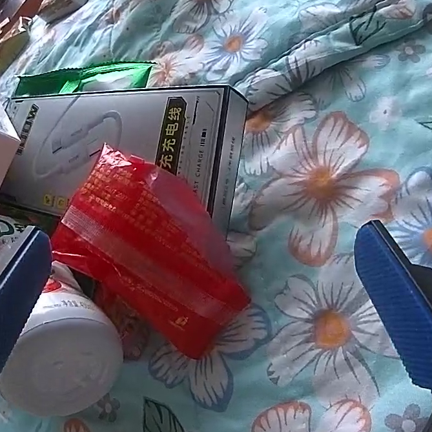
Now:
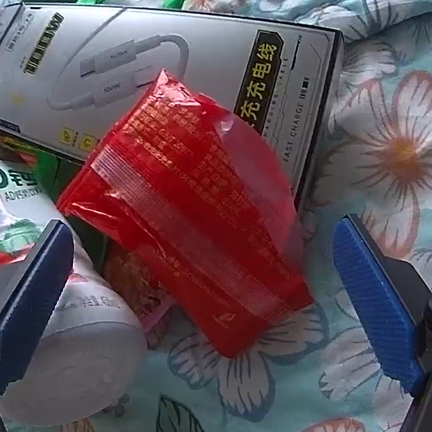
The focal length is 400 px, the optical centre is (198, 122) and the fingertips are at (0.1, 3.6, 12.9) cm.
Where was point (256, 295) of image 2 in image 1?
[197, 298]
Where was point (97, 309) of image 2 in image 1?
[76, 311]
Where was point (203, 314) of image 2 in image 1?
[161, 320]
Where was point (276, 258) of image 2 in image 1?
[207, 268]
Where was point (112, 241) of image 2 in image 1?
[88, 277]
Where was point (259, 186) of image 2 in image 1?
[183, 215]
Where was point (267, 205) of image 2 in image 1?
[192, 229]
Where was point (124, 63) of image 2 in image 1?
[81, 138]
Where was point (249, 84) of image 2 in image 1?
[164, 142]
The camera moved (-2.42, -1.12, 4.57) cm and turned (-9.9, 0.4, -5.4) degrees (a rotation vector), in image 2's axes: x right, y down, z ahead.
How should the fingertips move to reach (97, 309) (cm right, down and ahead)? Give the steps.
Same point in image 1: (76, 311)
Lens distortion: large, but it has little effect on this depth
With the camera's turn undone = (76, 311) rotated by (9.9, -0.4, 5.4) degrees = (67, 221)
Disparity in y = 221 - 309 = -88 px
Pixels from centre = 221 - 122 = 99 px
Depth = (focal length * move down - pixels from centre * move ahead) / disparity = (400 * (-1.12) - 99 * 4.57) / (-88) = (-448 - 452.43) / (-88) = -900.43 / (-88) = 10.2 cm
Right of the camera ≈ -2.9 cm
Down from the camera ≈ 5.3 cm
Offset = (right, down, depth) - fingertips = (-2.9, 5.3, 10.2) - (0.1, 3.6, 12.9) = (-3.0, 1.7, -2.7) cm
Between the fingers? maybe
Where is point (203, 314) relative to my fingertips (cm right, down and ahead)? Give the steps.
Same point in image 1: (161, 320)
Lens distortion: large, but it has little effect on this depth
With the camera's turn undone = (161, 320) rotated by (9.9, -0.4, 5.4) degrees = (147, 236)
Disparity in y = 236 - 314 = -78 px
Pixels from centre = 236 - 122 = 114 px
Depth = (focal length * move down - pixels from centre * move ahead) / disparity = (400 * (-1.12) - 114 * 4.57) / (-78) = (-448 - 520.98) / (-78) = -968.98 / (-78) = 12.4 cm
Right of the camera ≈ 0.2 cm
Down from the camera ≈ 6.5 cm
Offset = (right, down, depth) - fingertips = (0.2, 6.5, 12.4) - (0.1, 3.6, 12.9) = (0.1, 2.9, -0.5) cm
Between the fingers? no
